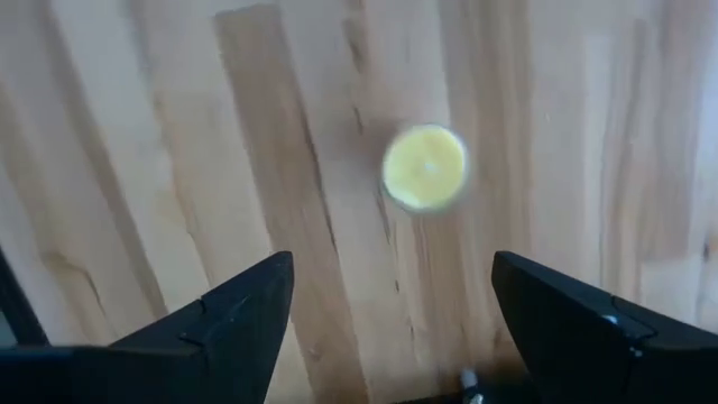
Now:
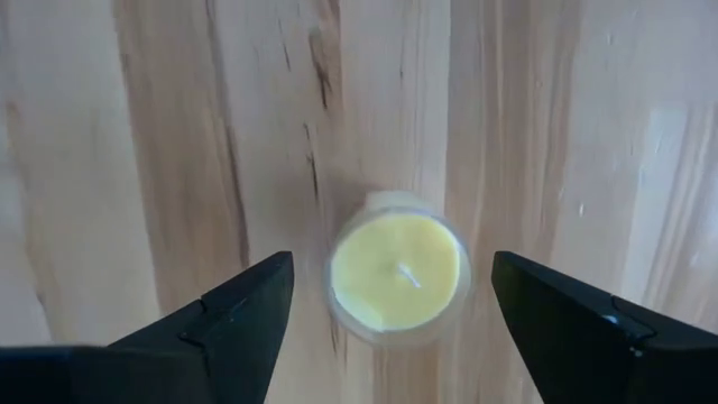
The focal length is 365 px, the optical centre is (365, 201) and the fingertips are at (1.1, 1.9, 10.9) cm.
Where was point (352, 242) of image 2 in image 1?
[394, 151]
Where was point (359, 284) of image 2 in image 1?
[402, 179]
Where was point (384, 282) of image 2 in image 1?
[417, 175]
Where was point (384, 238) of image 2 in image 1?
[413, 148]
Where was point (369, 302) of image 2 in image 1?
[409, 190]
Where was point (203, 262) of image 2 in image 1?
[292, 191]
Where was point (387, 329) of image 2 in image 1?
[422, 205]
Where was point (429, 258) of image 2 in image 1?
[444, 156]
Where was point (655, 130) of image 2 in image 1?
[592, 54]
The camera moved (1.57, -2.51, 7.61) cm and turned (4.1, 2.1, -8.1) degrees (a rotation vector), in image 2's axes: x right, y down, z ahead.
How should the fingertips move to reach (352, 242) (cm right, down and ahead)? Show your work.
Same point in image 1: (394, 151)
Lens distortion: small
Corrected for the turn = (394, 151) rotated by (-4.1, -2.1, 8.1) degrees = (385, 181)
Disparity in y = 181 - 242 = -61 px
Pixels from centre = 181 - 201 = -20 px
Depth = (focal length * move down - pixels from centre * move ahead) / disparity = (365 * (-2.51) - (-20) * 7.61) / (-61) = (-916.15 - (-152.2)) / (-61) = -763.95 / (-61) = 12.5 cm
Right of the camera = (x - centre x) * depth / focal length = (352 - 365) * 12.5 / 365 = -0.4 cm
Down from the camera = (y - centre y) * depth / focal length = (242 - 201) * 12.5 / 365 = 1.4 cm
From the fingertips = (right, down, depth) - fingertips = (-0.4, 1.4, 12.5) - (1.1, 1.9, 10.9) = (-1.5, -0.5, 1.6) cm
Between the fingers? no
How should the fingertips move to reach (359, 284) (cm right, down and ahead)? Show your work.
Same point in image 1: (402, 179)
Lens distortion: small
Corrected for the turn = (402, 179) rotated by (-4.1, -2.1, 8.1) degrees = (389, 210)
Disparity in y = 210 - 284 = -74 px
Pixels from centre = 210 - 201 = 9 px
Depth = (focal length * move down - pixels from centre * move ahead) / disparity = (365 * (-2.51) - 9 * 7.61) / (-74) = (-916.15 - 68.49) / (-74) = -984.64 / (-74) = 13.3 cm
Right of the camera = (x - centre x) * depth / focal length = (359 - 365) * 13.3 / 365 = -0.2 cm
Down from the camera = (y - centre y) * depth / focal length = (284 - 201) * 13.3 / 365 = 3.0 cm
From the fingertips = (right, down, depth) - fingertips = (-0.2, 3.0, 13.3) - (1.1, 1.9, 10.9) = (-1.3, 1.1, 2.4) cm
Between the fingers? no
